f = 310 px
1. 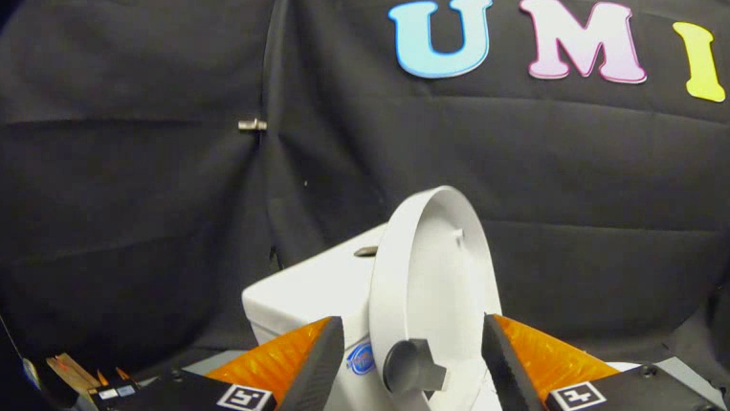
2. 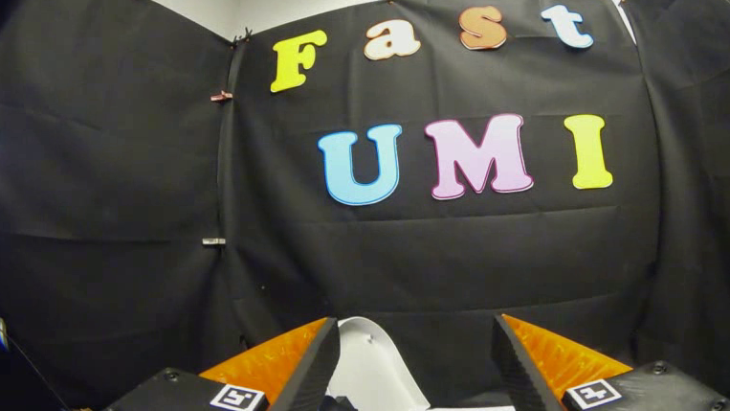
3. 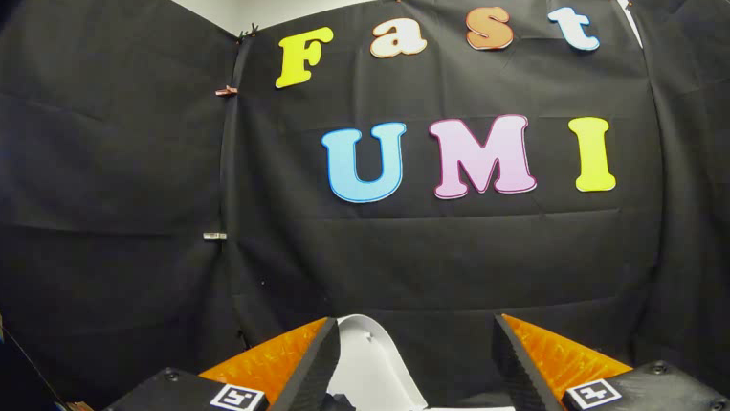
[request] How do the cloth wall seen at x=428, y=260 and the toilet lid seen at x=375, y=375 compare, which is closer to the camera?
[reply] From the camera's viewpoint, the closer of the cloth wall seen at x=428, y=260 and the toilet lid seen at x=375, y=375 is the toilet lid.
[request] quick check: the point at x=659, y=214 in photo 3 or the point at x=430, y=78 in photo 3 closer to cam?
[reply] For the point at x=659, y=214 in photo 3 versus the point at x=430, y=78 in photo 3, closer to the camera is the point at x=659, y=214 in photo 3.
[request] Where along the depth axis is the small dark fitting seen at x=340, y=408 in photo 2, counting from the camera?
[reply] From the lens, the small dark fitting seen at x=340, y=408 in photo 2 is about 14.4 inches away.
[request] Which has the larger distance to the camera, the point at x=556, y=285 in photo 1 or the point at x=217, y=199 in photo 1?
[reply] Between the point at x=217, y=199 in photo 1 and the point at x=556, y=285 in photo 1, the one that lies farther from the camera is the point at x=217, y=199 in photo 1.
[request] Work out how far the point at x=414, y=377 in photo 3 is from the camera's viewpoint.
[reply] The point at x=414, y=377 in photo 3 lies at roughly 42.7 inches from the camera.
